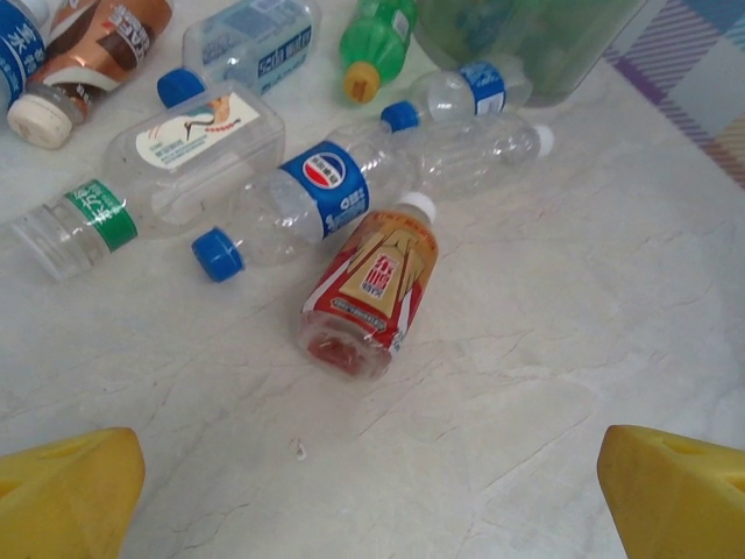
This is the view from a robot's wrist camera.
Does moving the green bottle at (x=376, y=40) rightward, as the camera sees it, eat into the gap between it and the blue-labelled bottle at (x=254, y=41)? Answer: no
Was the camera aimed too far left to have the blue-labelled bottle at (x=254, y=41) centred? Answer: no
